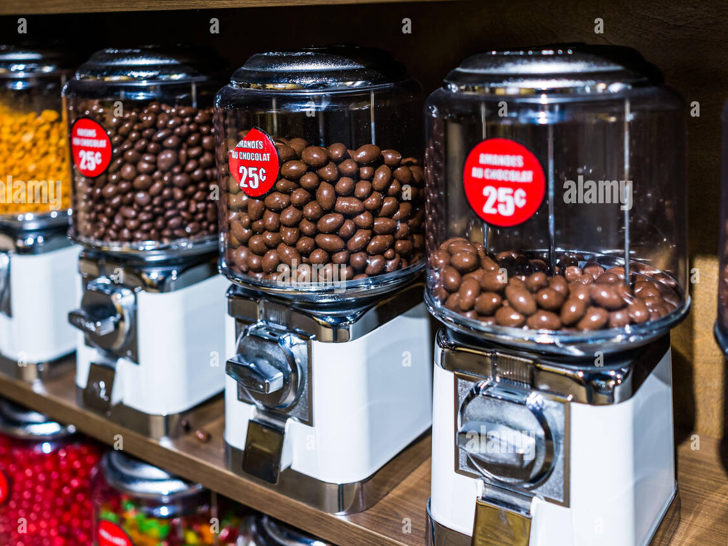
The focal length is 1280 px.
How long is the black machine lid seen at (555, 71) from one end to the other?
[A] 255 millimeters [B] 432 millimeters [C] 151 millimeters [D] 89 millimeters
[C] 151 millimeters
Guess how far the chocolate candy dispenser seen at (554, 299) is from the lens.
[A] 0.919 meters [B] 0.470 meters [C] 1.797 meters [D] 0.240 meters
[A] 0.919 meters
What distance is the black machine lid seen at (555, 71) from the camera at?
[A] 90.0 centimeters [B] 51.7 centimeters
[A] 90.0 centimeters
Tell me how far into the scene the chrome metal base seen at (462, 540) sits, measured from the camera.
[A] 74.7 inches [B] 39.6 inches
[B] 39.6 inches
